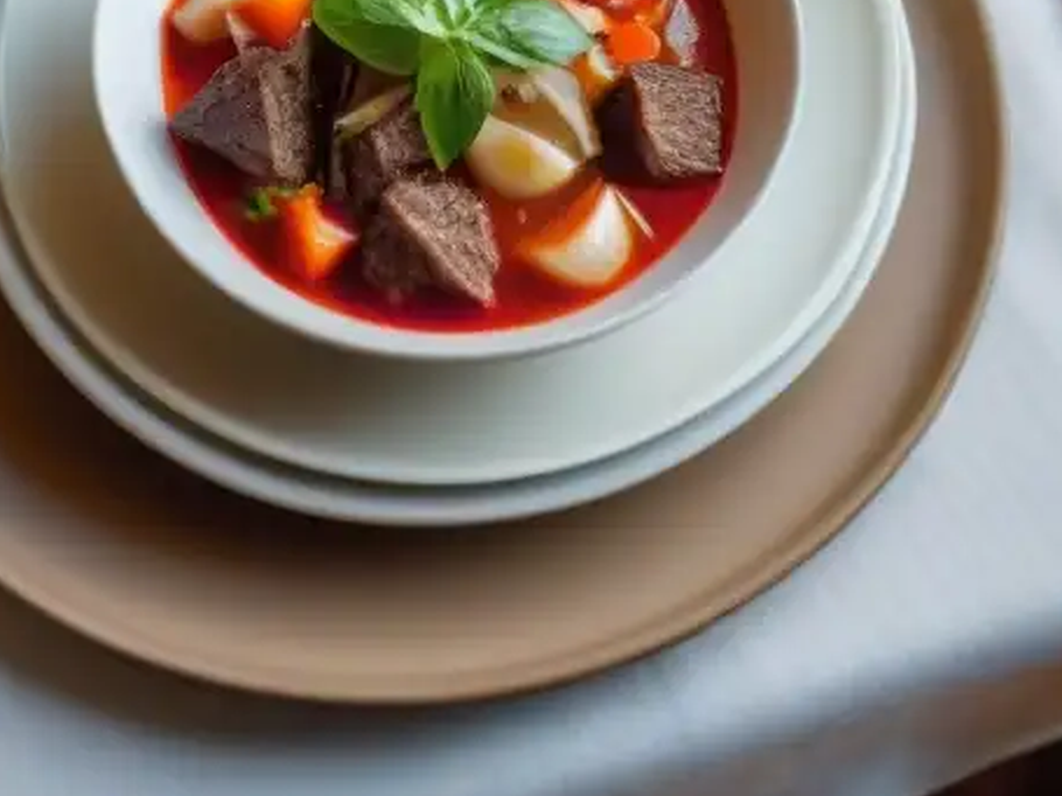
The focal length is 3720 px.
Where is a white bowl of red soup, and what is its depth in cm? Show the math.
Position in the image: (446, 52)
Edges: (99, 57), (797, 47)
Span in the image = √((797 − 99)² + (57 − 47)²) = 698 px
True span ≈ 17.7 cm
Depth = focal length × true span ÷ span in the image = 3720 × 17.7 ÷ 698 = 94.3 cm
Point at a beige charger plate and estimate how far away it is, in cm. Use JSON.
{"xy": [225, 542], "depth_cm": 91.2}
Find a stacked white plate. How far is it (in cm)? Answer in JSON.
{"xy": [379, 400], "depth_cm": 90.6}
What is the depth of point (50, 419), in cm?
93.1
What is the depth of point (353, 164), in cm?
94.0
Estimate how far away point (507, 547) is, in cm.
90.8
